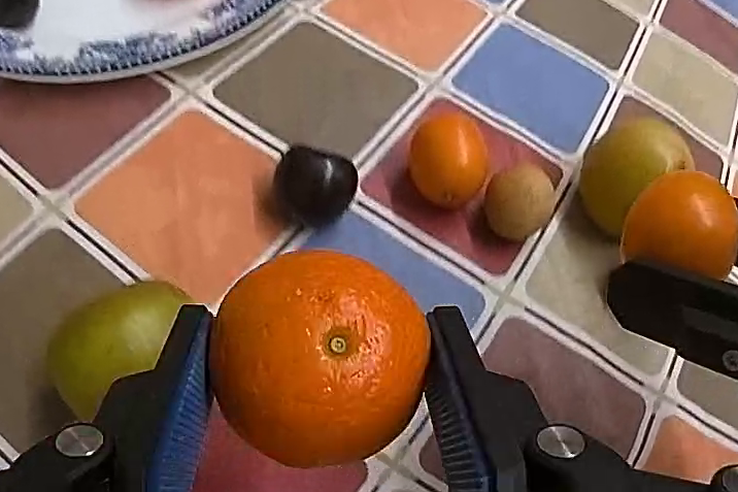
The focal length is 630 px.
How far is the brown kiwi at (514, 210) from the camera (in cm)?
23.2
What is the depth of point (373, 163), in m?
0.250
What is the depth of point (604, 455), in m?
0.073
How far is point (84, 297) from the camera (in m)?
0.200
